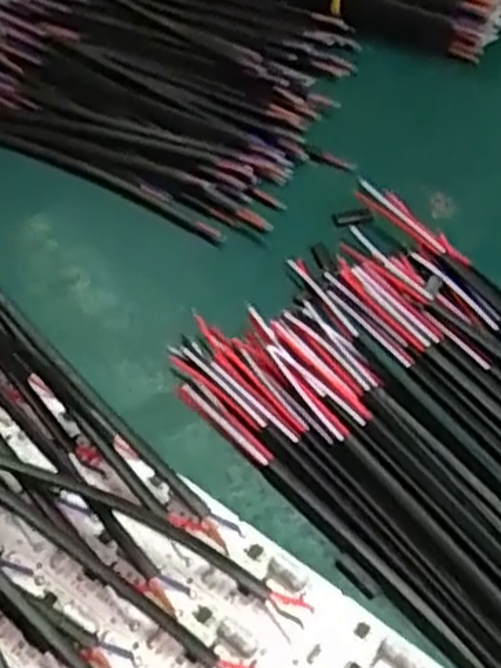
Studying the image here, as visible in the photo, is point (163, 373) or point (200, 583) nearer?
point (200, 583)

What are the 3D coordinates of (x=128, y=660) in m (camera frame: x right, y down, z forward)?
(-0.036, 0.096, 0.244)

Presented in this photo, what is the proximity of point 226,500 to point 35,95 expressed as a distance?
20.2 cm

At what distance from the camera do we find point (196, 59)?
0.381 m

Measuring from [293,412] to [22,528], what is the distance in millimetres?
96

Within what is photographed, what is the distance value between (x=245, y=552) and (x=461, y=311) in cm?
12.0

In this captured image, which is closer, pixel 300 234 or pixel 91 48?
pixel 300 234

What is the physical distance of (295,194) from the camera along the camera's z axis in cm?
35.0

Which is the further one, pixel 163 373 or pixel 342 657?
pixel 163 373

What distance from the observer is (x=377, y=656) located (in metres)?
0.247

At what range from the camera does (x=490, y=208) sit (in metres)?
0.350

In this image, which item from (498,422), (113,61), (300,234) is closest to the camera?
(498,422)

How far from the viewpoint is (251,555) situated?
0.264 meters

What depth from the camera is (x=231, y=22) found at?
402mm

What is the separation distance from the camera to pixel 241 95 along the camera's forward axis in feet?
1.208

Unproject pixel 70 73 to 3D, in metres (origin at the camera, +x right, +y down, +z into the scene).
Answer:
(-0.078, -0.113, 0.374)

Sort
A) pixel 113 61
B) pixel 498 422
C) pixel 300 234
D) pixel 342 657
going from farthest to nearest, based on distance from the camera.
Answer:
pixel 113 61 → pixel 300 234 → pixel 498 422 → pixel 342 657

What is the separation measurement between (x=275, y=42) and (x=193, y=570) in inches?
9.63

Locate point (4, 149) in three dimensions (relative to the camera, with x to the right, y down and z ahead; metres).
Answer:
(-0.104, -0.078, 0.362)

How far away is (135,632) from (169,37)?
0.263 metres

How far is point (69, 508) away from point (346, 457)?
0.091 meters

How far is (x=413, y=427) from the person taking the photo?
28.8 cm

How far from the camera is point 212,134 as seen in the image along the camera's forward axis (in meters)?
0.356
